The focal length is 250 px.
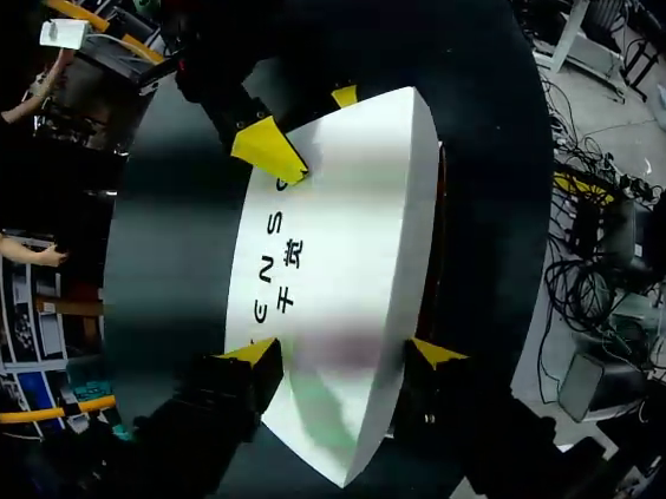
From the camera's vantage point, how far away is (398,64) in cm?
19.2

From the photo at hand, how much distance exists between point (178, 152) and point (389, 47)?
30.6cm

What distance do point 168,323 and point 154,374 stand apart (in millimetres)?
120

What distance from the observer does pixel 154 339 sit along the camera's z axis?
279 mm

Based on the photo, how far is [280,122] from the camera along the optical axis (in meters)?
0.229

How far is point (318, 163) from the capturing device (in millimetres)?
126

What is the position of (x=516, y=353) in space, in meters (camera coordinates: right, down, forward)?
(0.140, 0.080, 0.141)

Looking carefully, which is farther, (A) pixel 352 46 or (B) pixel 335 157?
(A) pixel 352 46

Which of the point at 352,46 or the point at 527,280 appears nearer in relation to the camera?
the point at 527,280

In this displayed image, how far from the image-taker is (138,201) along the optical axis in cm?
32.4

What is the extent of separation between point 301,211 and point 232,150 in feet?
0.163

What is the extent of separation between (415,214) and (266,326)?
0.100 metres

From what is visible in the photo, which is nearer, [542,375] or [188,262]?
[188,262]

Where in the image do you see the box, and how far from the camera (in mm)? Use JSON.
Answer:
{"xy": [343, 245], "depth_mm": 106}

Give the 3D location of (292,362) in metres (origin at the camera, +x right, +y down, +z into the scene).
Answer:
(-0.021, 0.057, 0.115)

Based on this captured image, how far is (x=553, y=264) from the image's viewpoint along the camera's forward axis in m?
0.618

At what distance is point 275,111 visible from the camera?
0.233 meters

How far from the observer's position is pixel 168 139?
0.310 m
